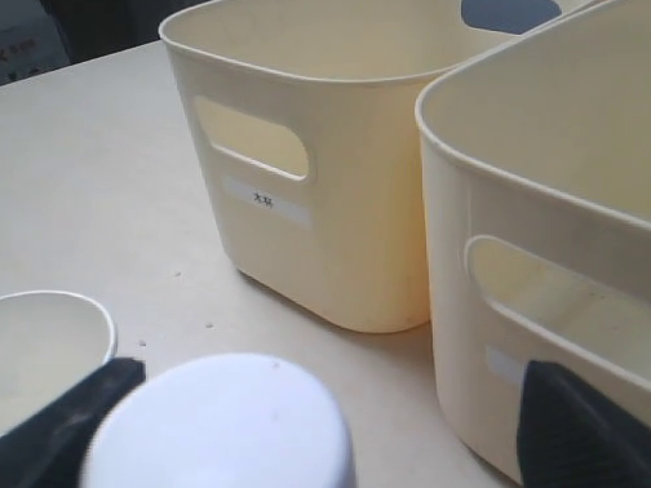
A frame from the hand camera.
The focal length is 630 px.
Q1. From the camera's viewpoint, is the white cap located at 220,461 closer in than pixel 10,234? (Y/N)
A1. Y

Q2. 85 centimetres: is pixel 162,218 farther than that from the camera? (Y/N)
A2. N

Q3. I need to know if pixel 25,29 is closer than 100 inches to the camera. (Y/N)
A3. Y

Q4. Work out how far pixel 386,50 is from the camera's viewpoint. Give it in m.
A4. 0.478 metres

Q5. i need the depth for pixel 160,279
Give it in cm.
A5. 39.5 centimetres

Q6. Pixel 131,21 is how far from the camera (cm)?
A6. 168.9 centimetres

